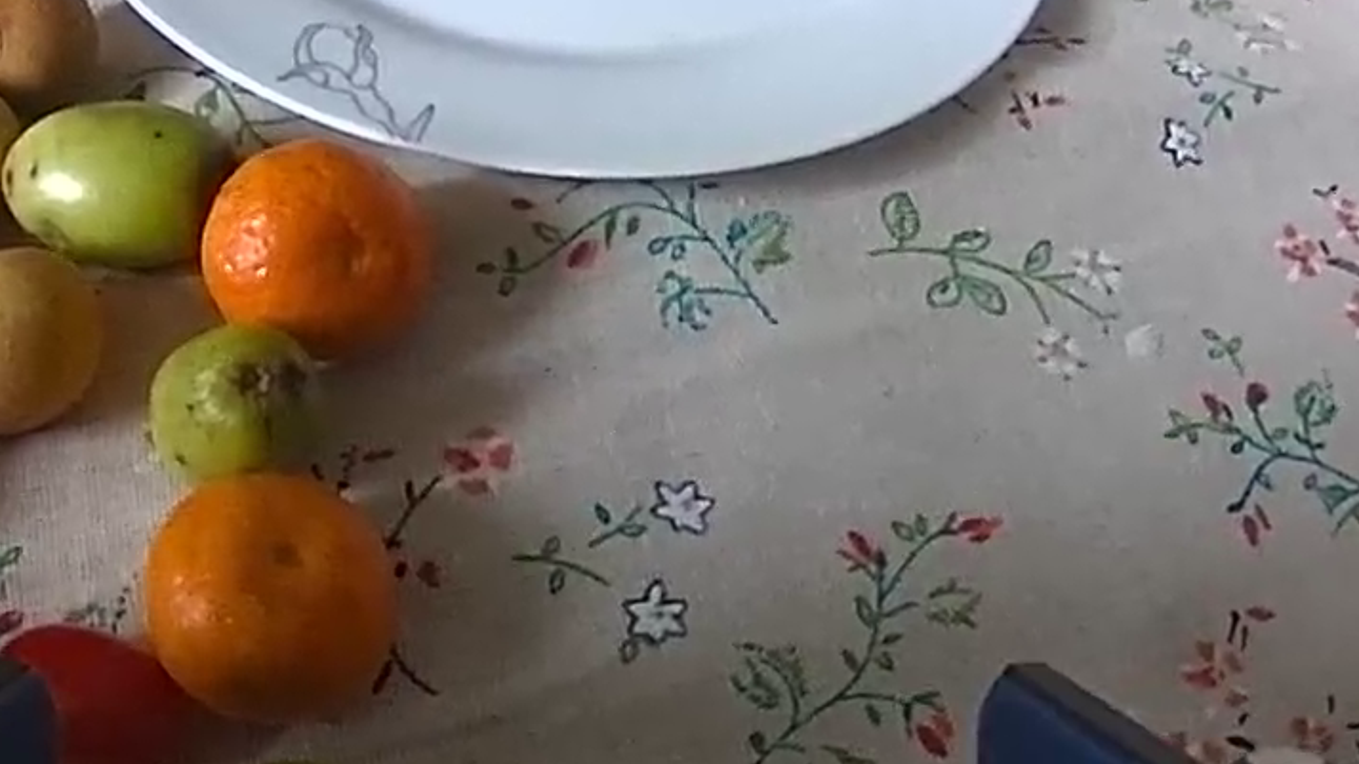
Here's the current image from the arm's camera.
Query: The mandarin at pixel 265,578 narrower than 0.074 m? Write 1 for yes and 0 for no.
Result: 1
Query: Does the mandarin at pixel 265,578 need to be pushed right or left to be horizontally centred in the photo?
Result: right
